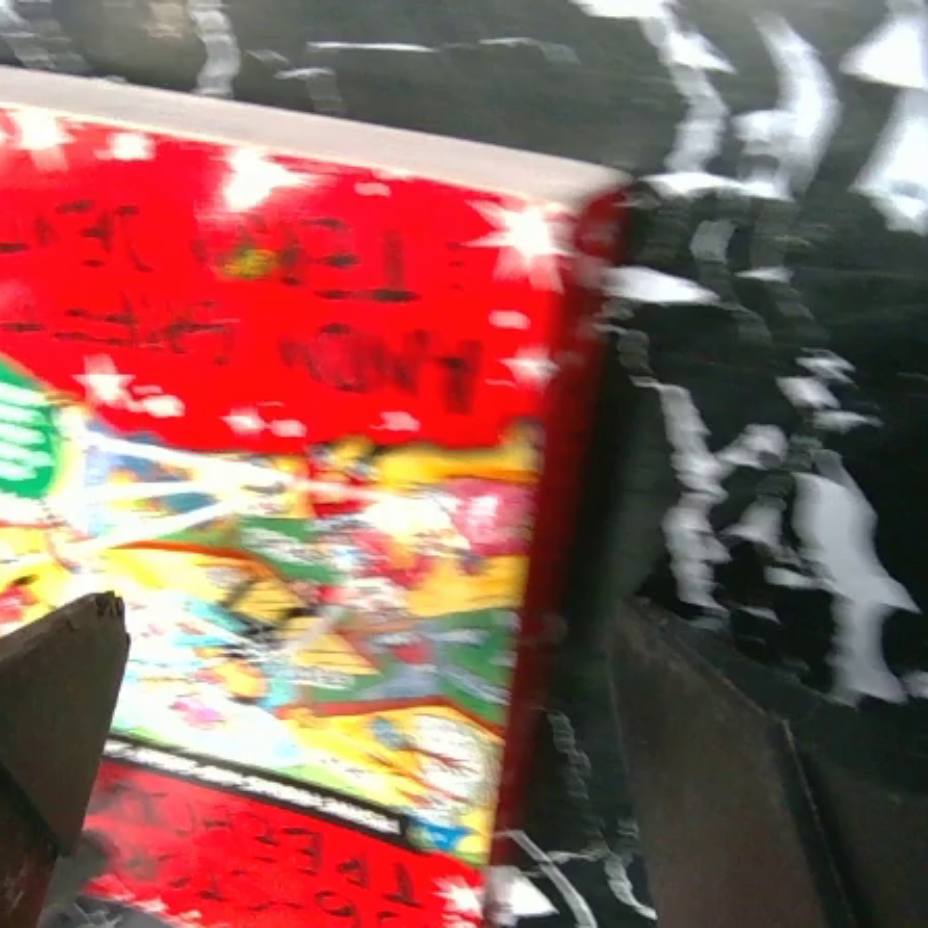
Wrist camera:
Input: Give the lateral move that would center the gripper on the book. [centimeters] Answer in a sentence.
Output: In the left-right direction, the book is displaced from the claw by 1.8 centimetres left.
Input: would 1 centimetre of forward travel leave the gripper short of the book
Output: yes
